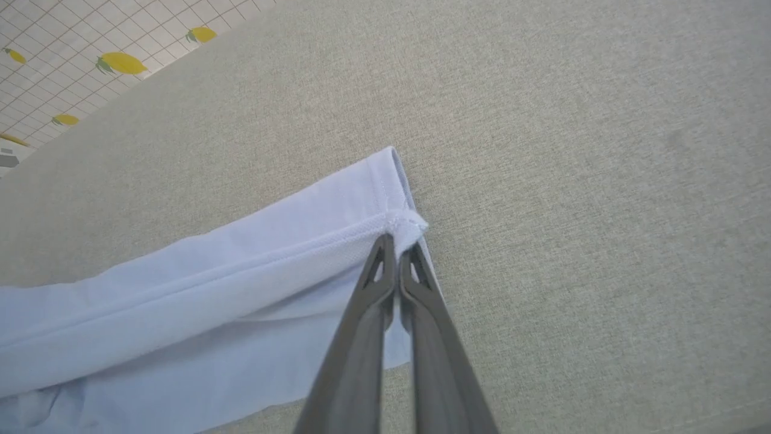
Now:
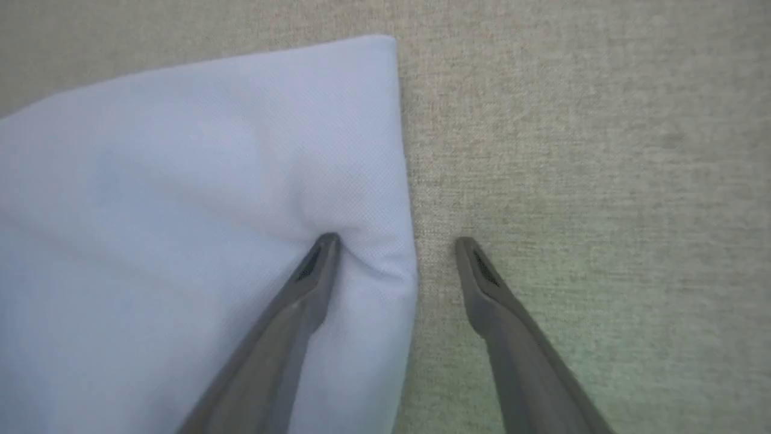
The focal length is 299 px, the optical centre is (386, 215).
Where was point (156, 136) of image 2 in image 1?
[162, 251]
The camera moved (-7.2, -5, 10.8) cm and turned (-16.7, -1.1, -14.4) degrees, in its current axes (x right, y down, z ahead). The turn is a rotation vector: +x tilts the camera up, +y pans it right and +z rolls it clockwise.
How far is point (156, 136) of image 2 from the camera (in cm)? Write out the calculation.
Match in image 1: (162, 251)
Lens distortion: small
With the camera's turn undone = (162, 251) rotated by (16.7, 1.1, 14.4) degrees = (172, 106)
Disparity in y = 106 - 136 = -30 px
Pixels from centre = 106 - 215 = -109 px
Depth = (focal length · move down - pixels from centre · move ahead) / disparity = (299 · (-5) - (-109) · 10.8) / (-30) = (-1495 - (-1177.2)) / (-30) = -317.8 / (-30) = 10.6 cm
